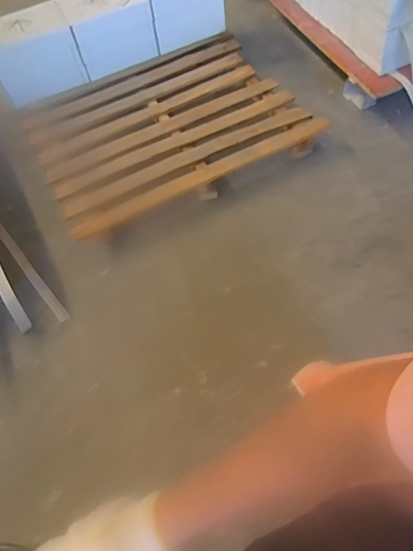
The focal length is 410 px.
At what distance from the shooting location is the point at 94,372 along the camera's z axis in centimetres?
132.3

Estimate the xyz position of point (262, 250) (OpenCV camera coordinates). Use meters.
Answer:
(0.193, -0.086, 1.398)

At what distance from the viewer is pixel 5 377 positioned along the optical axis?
4.197 feet

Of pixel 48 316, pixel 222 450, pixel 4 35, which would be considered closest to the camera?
pixel 222 450

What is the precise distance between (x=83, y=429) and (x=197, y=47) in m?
1.626

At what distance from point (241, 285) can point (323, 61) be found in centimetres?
114.1

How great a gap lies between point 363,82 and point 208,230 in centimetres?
89.3

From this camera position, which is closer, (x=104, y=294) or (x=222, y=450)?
(x=222, y=450)

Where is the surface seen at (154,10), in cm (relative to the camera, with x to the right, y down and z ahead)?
(-20.3, -104.1, 159.1)

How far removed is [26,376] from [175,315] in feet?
1.664

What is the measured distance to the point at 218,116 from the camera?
1.618m

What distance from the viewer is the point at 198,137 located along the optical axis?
63.13 inches

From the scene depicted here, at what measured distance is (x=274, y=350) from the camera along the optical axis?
1261 millimetres

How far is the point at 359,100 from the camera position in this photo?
1773mm

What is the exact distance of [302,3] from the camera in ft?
5.741

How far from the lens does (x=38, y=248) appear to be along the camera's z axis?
4.840ft

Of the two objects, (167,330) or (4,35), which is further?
(4,35)

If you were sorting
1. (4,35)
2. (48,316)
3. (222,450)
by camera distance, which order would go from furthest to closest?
(4,35) > (48,316) > (222,450)

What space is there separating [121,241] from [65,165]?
0.400 metres

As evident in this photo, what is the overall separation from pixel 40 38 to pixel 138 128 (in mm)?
471

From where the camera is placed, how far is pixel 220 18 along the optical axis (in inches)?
67.80

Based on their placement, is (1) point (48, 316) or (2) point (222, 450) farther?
(1) point (48, 316)

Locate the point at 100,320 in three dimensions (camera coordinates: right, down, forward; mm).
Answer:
(-353, 150, 1345)
